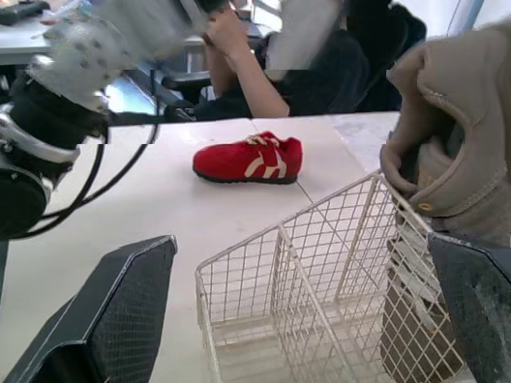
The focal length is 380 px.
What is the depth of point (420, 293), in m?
0.264
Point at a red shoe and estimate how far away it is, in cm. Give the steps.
Position in the image: (263, 159)
Edges: (195, 155), (301, 158)
Apparent span = √((301 − 195)² + (158 − 155)²) = 106 px
Real span ≈ 15.9 cm
Distance = focal length × real span ÷ apparent span = 380 × 15.9 ÷ 106 = 57.0 cm
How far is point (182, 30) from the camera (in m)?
0.281
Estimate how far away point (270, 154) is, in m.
0.550
